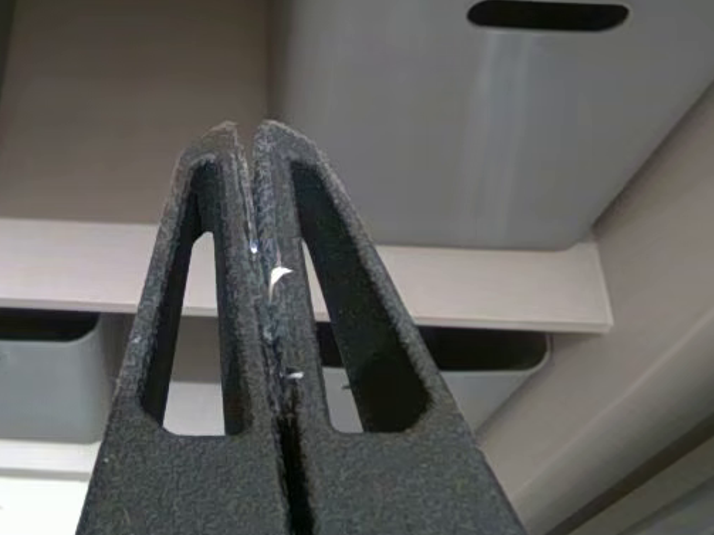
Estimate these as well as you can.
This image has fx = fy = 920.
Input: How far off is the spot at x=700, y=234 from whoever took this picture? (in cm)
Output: 57.9 cm
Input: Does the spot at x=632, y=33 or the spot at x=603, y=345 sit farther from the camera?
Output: The spot at x=603, y=345
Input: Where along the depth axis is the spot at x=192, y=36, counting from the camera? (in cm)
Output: 75.2 cm
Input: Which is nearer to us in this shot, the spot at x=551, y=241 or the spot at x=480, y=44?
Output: The spot at x=480, y=44
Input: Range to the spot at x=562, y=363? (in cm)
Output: 76.9 cm
